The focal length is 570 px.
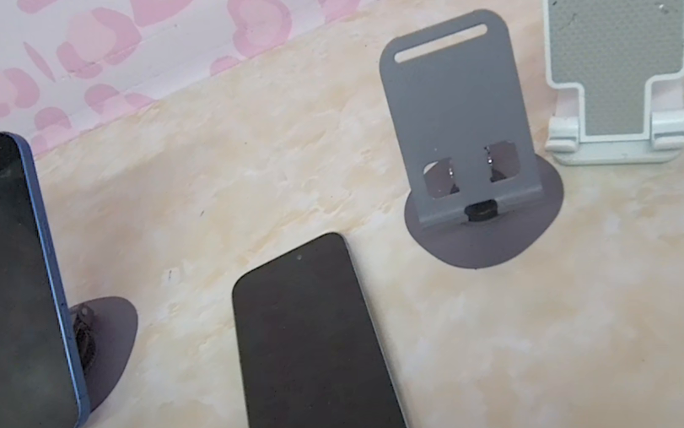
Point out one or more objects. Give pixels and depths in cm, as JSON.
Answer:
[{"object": "round-based stand", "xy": [110, 326], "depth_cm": 35.5}, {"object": "grey stand", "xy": [471, 133], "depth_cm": 25.4}, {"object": "white stand", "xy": [618, 36], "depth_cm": 26.6}]

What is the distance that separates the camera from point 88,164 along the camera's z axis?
498 millimetres

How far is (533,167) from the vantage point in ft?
0.821

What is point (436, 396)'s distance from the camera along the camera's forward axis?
0.248 meters

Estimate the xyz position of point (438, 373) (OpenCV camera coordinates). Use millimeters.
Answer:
(45, 68, 255)

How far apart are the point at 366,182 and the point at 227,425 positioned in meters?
0.155

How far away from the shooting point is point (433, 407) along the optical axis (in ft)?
0.807

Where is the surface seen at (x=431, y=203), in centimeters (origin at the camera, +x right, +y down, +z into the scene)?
(4.3, -0.4, 26.3)

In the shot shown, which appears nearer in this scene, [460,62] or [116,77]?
[460,62]

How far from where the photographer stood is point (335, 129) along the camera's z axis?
40.1cm

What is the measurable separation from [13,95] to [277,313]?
0.391m

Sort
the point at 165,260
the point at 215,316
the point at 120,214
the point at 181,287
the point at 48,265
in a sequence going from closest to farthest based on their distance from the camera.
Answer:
the point at 48,265 < the point at 215,316 < the point at 181,287 < the point at 165,260 < the point at 120,214

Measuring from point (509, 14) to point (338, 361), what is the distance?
279 millimetres

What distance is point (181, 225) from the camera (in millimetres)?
395

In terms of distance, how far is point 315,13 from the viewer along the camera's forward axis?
536 mm

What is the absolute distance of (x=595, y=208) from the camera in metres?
0.279

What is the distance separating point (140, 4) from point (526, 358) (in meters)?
0.434

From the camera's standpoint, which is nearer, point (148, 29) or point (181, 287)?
point (181, 287)
